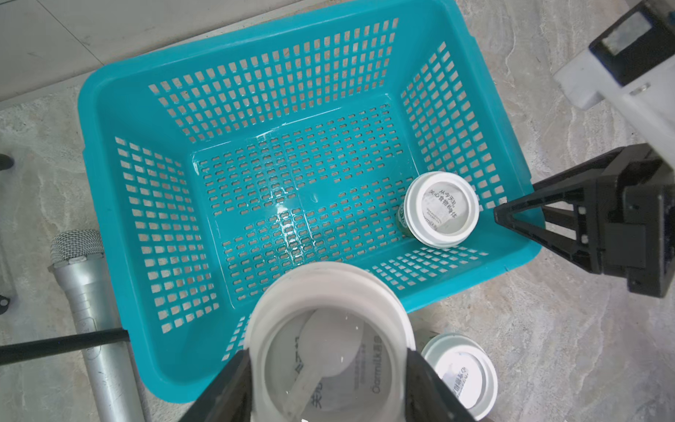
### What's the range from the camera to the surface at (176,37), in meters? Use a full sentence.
Seen from the camera, the surface at (176,37) lies at a depth of 0.334 meters.

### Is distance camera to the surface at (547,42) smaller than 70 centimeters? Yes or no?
yes

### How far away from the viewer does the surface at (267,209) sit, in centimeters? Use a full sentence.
The range from the camera to the surface at (267,209) is 29.8 centimeters.

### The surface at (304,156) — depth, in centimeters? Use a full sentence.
Looking through the camera, the surface at (304,156) is about 31.2 centimeters away.

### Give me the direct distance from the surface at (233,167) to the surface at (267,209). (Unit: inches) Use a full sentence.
The distance separating the surface at (233,167) and the surface at (267,209) is roughly 2.6 inches.

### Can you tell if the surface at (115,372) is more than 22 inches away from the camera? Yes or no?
no

